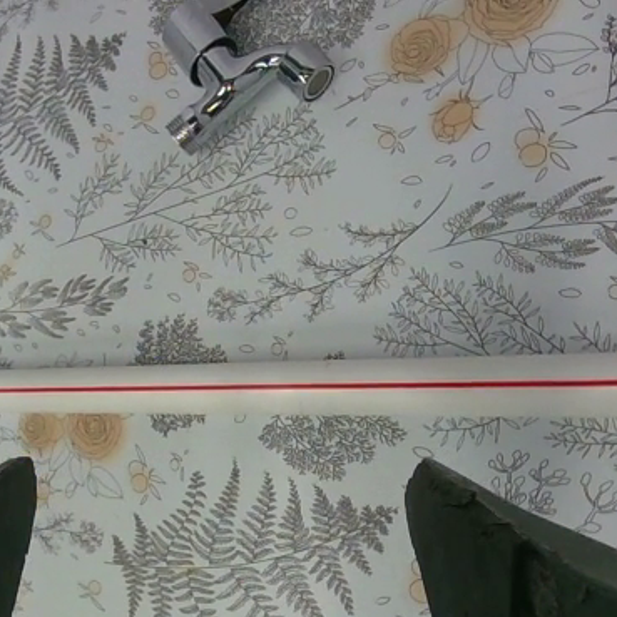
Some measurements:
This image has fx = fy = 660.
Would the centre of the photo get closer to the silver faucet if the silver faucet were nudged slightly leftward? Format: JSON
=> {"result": "no"}
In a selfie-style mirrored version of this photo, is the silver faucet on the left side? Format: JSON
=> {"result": "no"}
